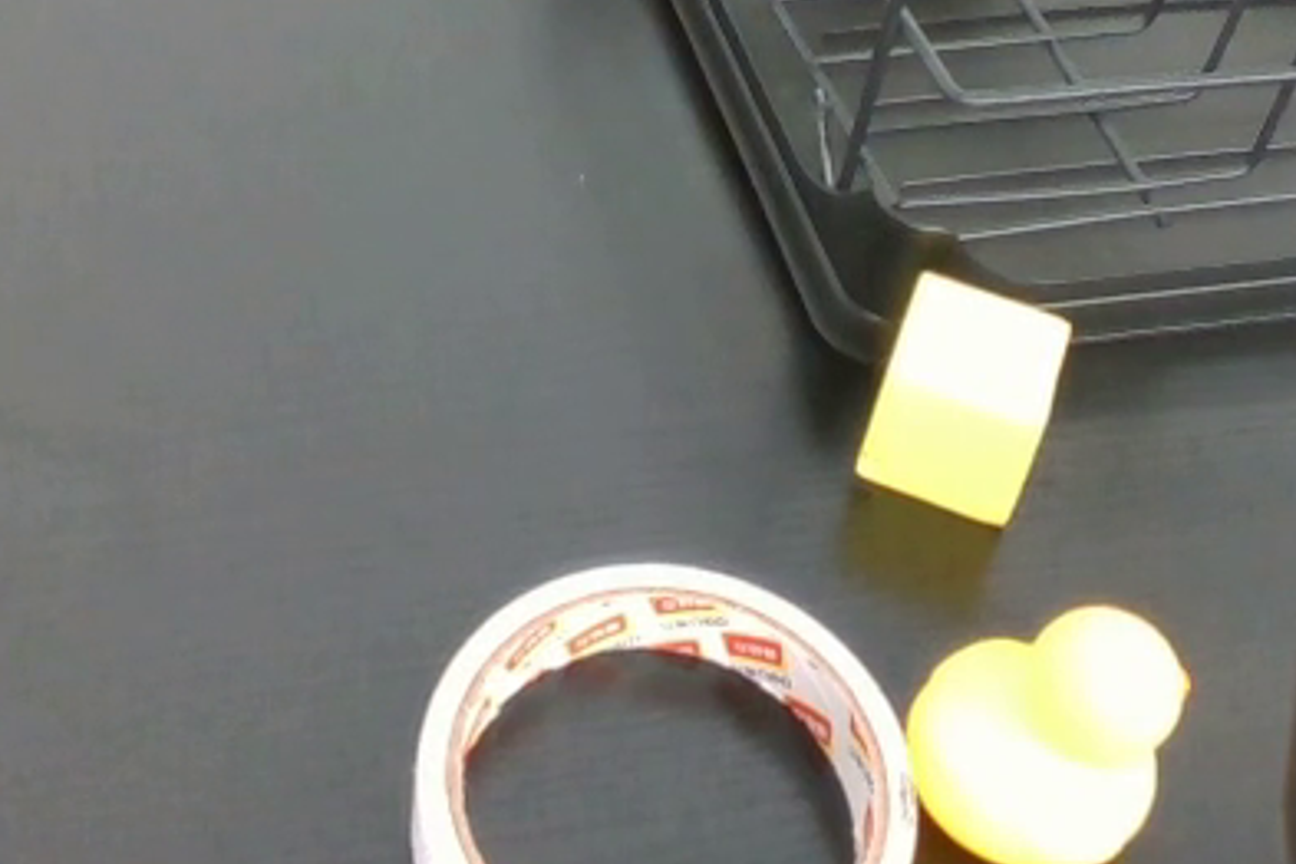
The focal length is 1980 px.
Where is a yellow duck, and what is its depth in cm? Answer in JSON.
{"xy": [1043, 740], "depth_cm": 38.6}
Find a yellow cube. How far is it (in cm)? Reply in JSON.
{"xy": [967, 400], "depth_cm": 44.0}
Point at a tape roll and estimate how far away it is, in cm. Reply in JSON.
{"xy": [661, 760], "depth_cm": 40.1}
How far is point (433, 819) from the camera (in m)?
0.361
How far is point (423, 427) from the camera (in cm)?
45.7
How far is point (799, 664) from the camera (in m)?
0.408
